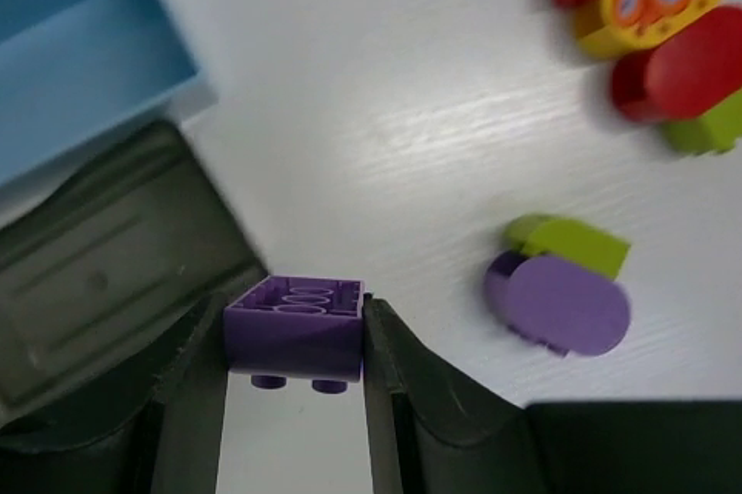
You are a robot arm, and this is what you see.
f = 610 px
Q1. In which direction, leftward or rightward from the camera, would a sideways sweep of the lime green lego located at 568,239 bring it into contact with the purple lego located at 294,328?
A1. Leftward.

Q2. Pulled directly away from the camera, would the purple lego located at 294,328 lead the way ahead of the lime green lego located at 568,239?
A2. No.

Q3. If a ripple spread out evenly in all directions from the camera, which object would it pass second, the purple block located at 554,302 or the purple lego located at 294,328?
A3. The purple block.

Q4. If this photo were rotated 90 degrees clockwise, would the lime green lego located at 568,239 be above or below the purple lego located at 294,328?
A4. Below.

